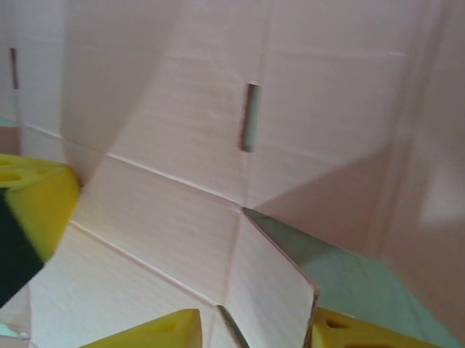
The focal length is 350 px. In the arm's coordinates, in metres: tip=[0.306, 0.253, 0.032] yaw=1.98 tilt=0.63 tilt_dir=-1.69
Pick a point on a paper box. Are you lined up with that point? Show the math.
Paper box: at (382, 139)
Spot straight below the gripper: (265, 313)
Offset right in the picture ≈ 0.028 m
Offset up in the picture ≈ 0.049 m
Picture right, in the arm's axes = (cos(yaw), sin(yaw)) = (cos(1.98), sin(1.98)) = (-0.398, 0.917)
Picture up, in the arm's axes = (-sin(yaw), cos(yaw)) = (-0.917, -0.398)
Move = offset right × picture right + offset up × picture up = 0.028 × (-0.398, 0.917) + 0.049 × (-0.917, -0.398) = (-0.056, 0.006) m
Goal = tip + move = (0.306, 0.253) + (-0.056, 0.006) = (0.250, 0.259) m
Length of the move = √((-0.056)² + 0.006²) = 0.056 m
Lined up (within 0.02 m)? 0.056 ≥ 0.02, so no
